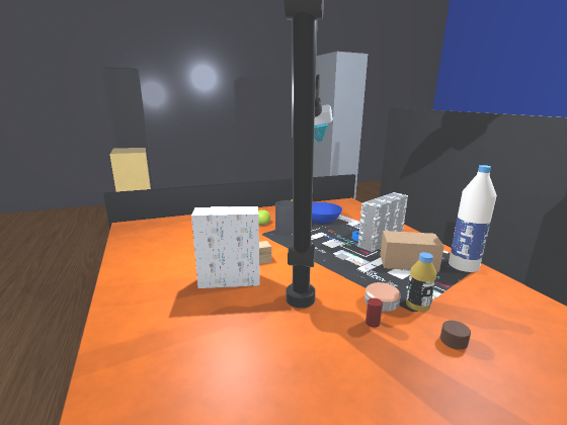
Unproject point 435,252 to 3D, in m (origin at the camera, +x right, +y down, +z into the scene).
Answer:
(0.446, 0.118, 0.967)

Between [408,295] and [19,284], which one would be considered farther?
[19,284]

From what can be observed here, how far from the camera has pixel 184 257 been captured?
3.511 ft

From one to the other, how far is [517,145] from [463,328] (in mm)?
724

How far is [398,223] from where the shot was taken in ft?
3.914

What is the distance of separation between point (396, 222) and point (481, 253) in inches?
11.46

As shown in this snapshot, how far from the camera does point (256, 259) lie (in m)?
0.885

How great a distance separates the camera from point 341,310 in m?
0.805

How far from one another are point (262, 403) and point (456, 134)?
1.209 metres

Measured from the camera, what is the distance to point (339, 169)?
222.6 centimetres

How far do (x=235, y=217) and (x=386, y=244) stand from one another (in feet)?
1.507

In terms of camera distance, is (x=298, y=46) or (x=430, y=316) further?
(x=430, y=316)

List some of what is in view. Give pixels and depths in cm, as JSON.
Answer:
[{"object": "box", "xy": [226, 246], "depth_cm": 86.5}, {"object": "mug", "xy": [284, 218], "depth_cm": 123.0}, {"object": "cylinder", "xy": [455, 335], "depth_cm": 66.8}]

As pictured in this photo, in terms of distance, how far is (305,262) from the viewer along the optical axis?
0.778 meters

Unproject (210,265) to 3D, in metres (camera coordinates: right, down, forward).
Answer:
(-0.190, 0.139, 0.878)

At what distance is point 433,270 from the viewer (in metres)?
0.778

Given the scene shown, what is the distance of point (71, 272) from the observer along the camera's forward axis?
89.65 inches

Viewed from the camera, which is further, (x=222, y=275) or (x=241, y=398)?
(x=222, y=275)
